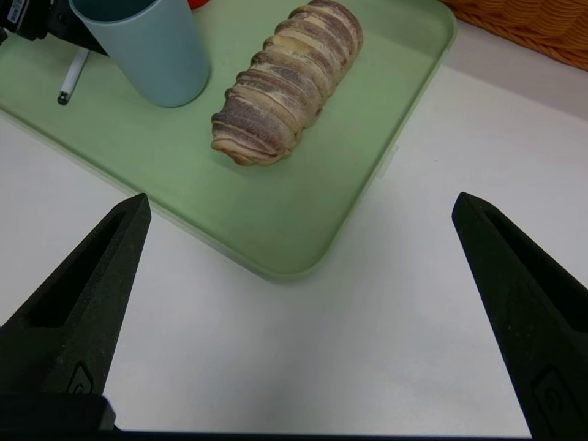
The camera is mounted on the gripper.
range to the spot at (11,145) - 34.5 cm
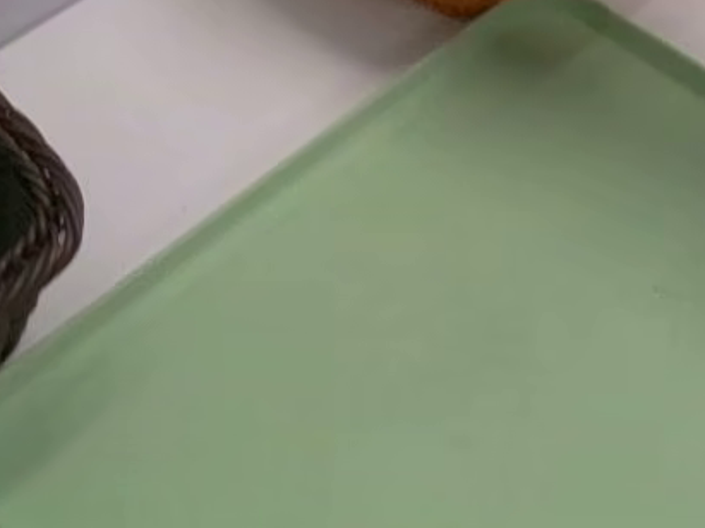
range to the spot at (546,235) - 49.5 cm
